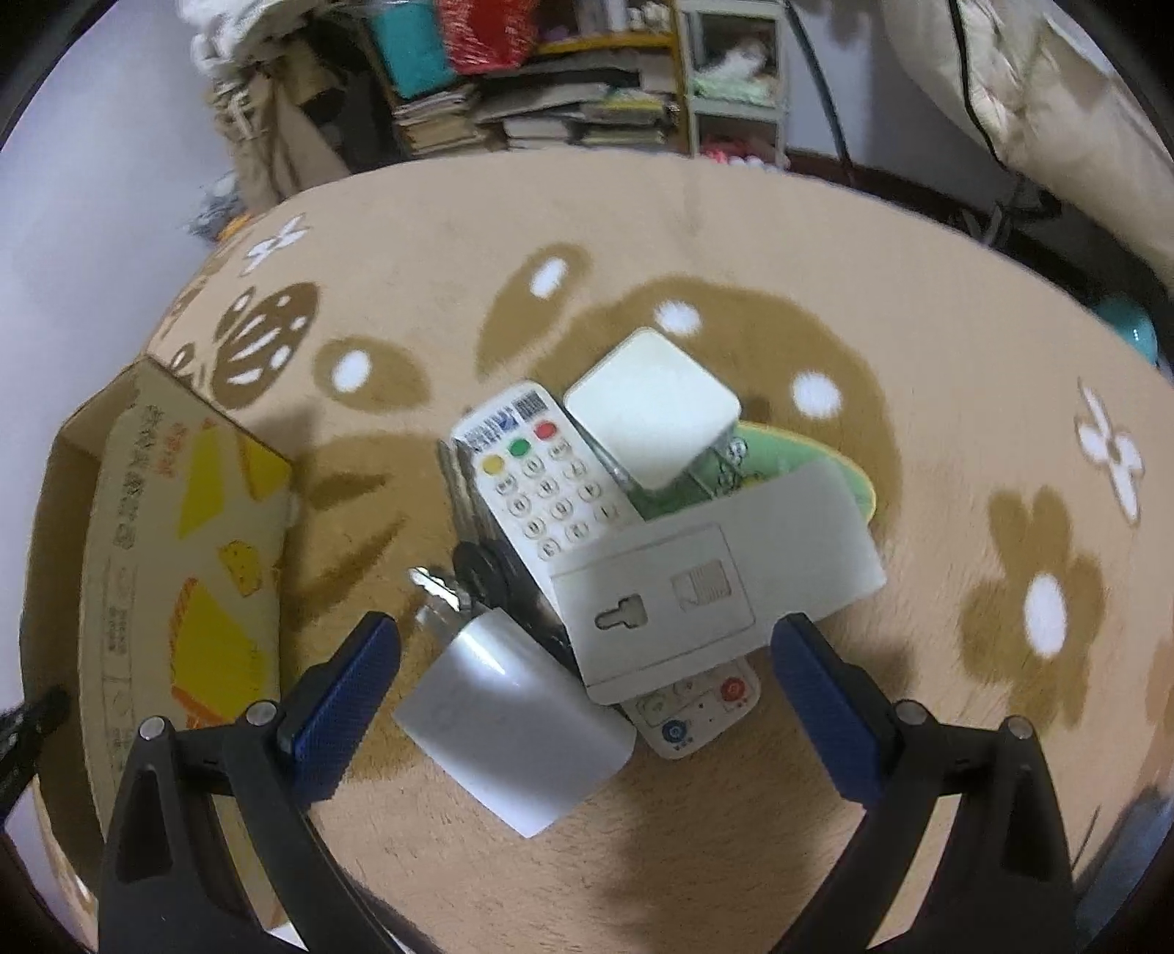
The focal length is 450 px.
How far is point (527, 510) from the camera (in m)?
0.153
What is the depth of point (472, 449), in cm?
16.3
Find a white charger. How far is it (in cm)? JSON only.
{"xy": [650, 405], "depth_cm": 15.1}
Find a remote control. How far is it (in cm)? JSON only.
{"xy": [552, 498], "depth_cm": 15.5}
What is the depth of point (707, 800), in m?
0.122
